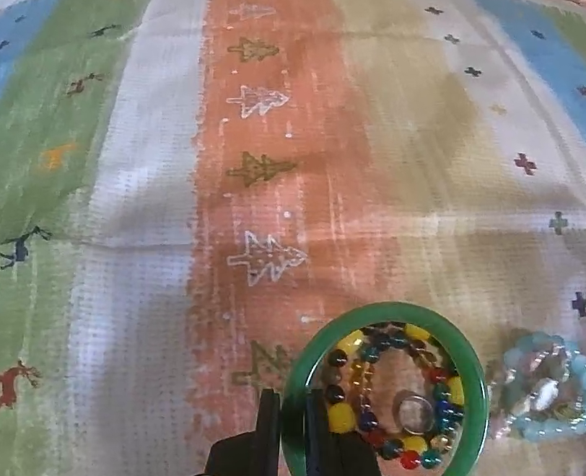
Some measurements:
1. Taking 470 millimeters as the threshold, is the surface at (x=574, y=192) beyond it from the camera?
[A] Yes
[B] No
B
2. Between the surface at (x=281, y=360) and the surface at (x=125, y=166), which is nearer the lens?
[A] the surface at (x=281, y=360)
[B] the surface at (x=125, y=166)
A
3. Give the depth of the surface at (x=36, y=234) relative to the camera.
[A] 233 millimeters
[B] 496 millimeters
A
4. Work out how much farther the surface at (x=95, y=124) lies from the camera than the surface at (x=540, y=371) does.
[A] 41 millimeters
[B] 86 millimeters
B
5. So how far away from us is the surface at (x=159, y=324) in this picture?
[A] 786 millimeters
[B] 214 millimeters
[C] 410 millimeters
B
